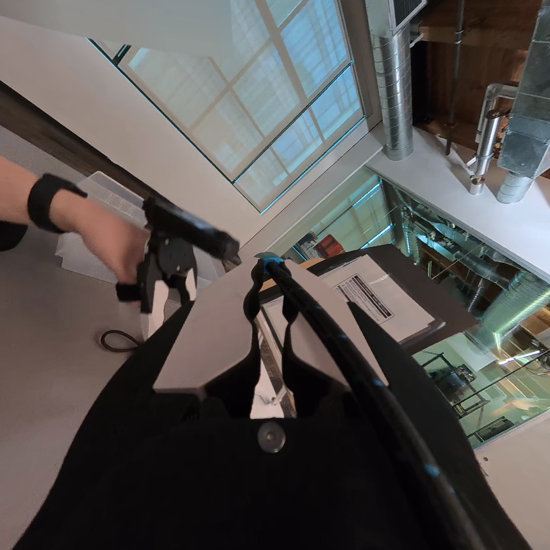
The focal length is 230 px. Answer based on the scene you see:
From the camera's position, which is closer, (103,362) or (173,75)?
(103,362)

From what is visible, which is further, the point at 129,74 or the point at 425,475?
the point at 129,74

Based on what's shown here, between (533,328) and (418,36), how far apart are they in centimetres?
479.3

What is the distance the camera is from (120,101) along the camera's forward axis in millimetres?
2124

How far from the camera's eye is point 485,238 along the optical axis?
2372mm

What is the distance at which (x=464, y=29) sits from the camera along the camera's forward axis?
1912 mm

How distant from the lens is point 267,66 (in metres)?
2.475

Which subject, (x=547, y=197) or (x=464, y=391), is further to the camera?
(x=464, y=391)

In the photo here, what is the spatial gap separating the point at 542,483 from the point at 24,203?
4422mm

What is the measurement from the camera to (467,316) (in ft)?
1.698

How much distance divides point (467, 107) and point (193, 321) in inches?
158.95

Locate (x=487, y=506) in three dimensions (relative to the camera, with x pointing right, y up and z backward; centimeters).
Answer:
(4.0, -4.4, -4.4)

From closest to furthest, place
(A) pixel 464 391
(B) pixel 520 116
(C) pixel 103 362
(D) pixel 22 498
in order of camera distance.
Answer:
1. (D) pixel 22 498
2. (C) pixel 103 362
3. (B) pixel 520 116
4. (A) pixel 464 391

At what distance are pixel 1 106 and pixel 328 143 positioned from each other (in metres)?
3.345

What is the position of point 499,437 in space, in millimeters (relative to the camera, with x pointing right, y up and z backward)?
(2622, -1897, -2711)

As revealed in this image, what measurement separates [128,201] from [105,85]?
2386mm

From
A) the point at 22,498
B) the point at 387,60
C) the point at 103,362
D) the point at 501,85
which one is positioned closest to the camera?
the point at 22,498

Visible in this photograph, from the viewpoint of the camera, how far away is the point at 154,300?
0.923 feet

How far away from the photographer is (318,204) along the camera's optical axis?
375.0cm

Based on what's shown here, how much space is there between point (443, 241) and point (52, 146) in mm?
5087

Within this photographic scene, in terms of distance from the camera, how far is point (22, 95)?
6.081ft

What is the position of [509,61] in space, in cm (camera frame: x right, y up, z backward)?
(212.1, 193.7, -211.1)

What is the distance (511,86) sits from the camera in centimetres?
178.9
